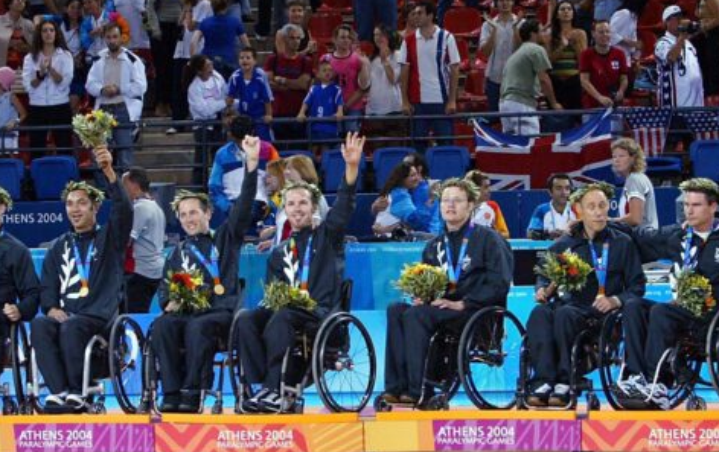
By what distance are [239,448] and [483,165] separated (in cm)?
552

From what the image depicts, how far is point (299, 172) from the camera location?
1441cm

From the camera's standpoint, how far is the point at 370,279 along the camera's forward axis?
15273mm

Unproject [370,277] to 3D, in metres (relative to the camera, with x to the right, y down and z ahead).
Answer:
(0.09, 0.39, 15.27)

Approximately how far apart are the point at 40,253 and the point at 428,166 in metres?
3.43

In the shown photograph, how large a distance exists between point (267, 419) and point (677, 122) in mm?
6542

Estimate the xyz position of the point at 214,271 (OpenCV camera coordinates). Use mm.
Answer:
(-909, 286, 12805)

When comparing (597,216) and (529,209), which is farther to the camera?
(529,209)

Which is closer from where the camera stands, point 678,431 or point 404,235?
point 678,431

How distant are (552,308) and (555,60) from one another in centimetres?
609

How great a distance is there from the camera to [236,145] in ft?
52.7

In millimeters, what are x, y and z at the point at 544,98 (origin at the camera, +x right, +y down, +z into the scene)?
(1634, -1130, 18094)

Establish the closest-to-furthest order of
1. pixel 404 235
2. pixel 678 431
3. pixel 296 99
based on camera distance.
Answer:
1. pixel 678 431
2. pixel 404 235
3. pixel 296 99

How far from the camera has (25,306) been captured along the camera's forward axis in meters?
12.7

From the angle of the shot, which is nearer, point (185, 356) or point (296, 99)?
point (185, 356)

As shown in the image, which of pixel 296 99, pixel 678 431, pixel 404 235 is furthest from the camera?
pixel 296 99

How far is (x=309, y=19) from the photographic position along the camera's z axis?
66.4ft

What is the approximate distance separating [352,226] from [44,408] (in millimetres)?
4808

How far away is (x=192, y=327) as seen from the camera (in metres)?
12.6

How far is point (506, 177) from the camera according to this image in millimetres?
17015

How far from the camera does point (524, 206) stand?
16.7m

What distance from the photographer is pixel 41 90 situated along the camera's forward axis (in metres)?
18.8

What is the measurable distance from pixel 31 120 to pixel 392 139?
12.2 feet
